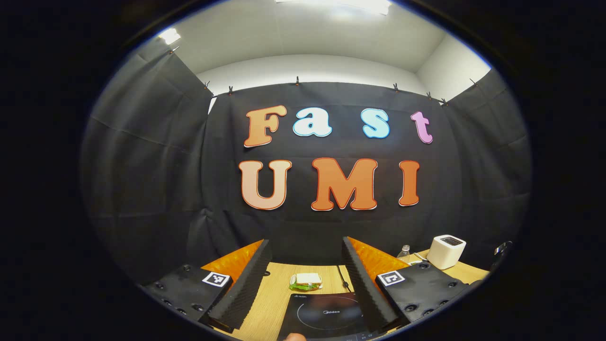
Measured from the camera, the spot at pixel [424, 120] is 82.6 cm away.
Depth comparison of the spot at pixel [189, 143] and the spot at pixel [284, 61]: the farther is the spot at pixel [284, 61].
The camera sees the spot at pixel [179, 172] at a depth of 70.8 cm.
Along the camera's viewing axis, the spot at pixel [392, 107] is 88.6 cm out.
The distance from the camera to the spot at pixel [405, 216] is 75.6 cm.
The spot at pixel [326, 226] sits 79.6 cm from the camera.
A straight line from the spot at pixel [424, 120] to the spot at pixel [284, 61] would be 155.0 cm long.
